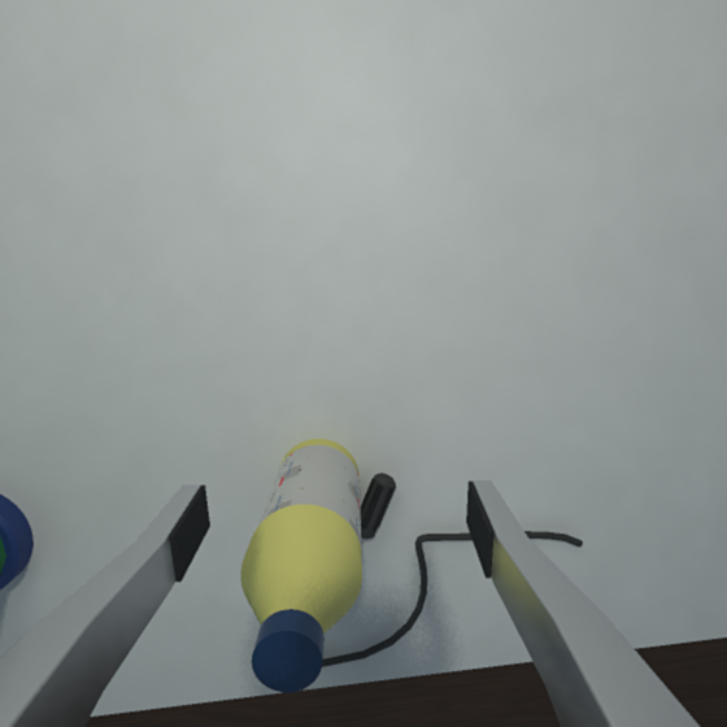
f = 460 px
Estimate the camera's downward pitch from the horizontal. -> Approx. 80°.
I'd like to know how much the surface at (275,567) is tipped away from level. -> Approx. 62°.
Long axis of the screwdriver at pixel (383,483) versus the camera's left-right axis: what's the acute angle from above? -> Approx. 69°.
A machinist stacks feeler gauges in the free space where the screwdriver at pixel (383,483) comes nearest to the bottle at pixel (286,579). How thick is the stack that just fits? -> Approx. 0.6 centimetres.
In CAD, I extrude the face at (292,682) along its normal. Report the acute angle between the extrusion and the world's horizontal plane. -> Approx. 90°.
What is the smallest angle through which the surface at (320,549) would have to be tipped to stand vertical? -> Approx. 28°.
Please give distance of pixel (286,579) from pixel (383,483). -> Approx. 15.1 centimetres.
